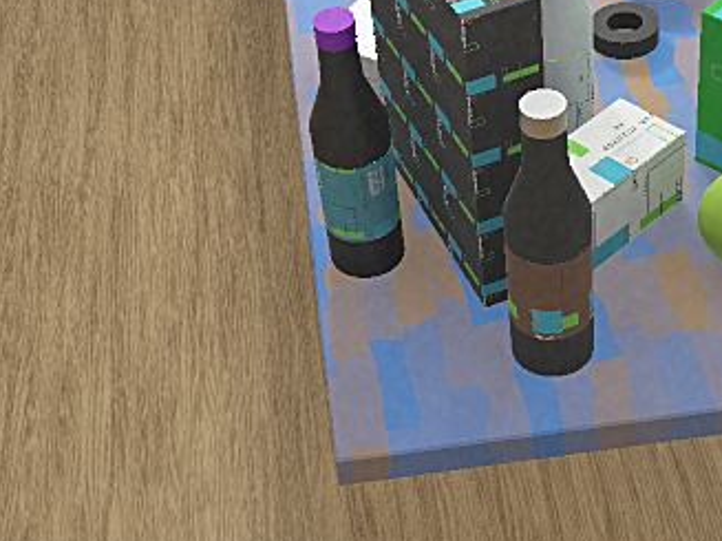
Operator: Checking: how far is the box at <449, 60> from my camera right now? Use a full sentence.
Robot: The distance from the camera to the box at <449, 60> is 1.058 m.
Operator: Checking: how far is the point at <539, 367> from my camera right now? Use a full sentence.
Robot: Relative to the camera, the point at <539, 367> sits at a depth of 1.133 m.
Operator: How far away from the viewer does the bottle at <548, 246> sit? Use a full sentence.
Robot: Measured from the camera, the bottle at <548, 246> is 1.043 m away.
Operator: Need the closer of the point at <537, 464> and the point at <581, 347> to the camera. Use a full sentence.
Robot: In the comparison between the point at <537, 464> and the point at <581, 347>, the closer to the camera is the point at <581, 347>.
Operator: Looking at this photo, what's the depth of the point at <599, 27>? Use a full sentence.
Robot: In camera coordinates, the point at <599, 27> has a depth of 1.392 m.
